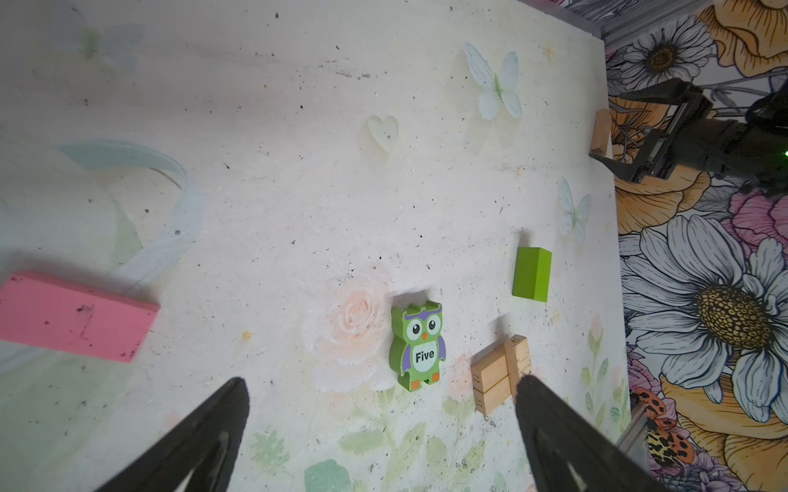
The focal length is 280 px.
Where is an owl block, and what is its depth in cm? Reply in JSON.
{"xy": [417, 354], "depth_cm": 25.3}
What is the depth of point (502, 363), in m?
0.323
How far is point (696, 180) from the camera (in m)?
0.497
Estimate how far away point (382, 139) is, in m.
0.258
